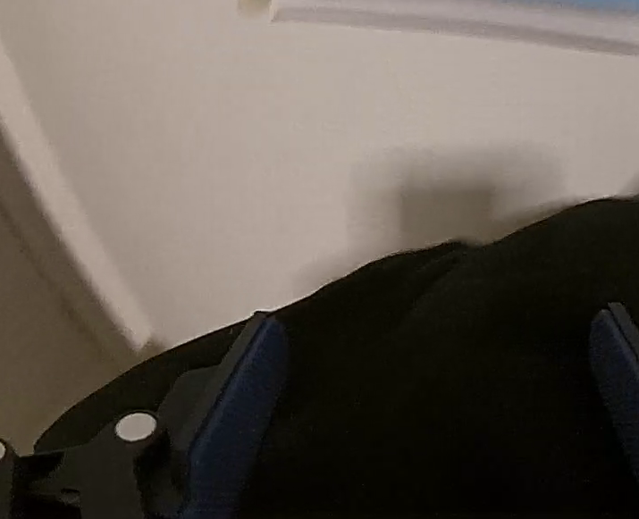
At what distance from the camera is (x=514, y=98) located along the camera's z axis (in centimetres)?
25.5

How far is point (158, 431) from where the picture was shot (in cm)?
7.8

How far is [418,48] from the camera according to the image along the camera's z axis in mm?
274

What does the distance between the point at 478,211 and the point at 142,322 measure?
41.42 inches

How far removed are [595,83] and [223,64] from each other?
27.9 cm

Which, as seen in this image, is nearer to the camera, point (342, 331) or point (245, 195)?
point (342, 331)

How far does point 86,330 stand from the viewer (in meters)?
1.103

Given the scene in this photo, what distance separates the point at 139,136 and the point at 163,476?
578 millimetres

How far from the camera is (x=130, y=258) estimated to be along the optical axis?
0.958 metres

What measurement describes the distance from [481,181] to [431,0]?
11.0 cm

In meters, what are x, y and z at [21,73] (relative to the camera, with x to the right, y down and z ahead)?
(-0.517, -0.283, 0.797)

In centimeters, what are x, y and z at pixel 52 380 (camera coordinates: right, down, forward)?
(-57.1, 26.7, 105.3)

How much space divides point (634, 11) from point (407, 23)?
0.121 meters

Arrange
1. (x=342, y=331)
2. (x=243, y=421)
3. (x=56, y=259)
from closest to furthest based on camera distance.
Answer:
(x=243, y=421)
(x=342, y=331)
(x=56, y=259)

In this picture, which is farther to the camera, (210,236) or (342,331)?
(210,236)

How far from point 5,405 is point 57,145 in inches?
20.89

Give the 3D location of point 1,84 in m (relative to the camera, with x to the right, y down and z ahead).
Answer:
(-0.585, -0.279, 0.834)

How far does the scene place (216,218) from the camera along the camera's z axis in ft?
1.930

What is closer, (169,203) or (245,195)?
(245,195)

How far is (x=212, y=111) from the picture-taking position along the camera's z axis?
0.453 metres

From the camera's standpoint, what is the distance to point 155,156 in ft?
1.960

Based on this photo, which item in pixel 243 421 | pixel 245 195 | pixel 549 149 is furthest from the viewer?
pixel 245 195

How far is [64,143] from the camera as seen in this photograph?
832 mm
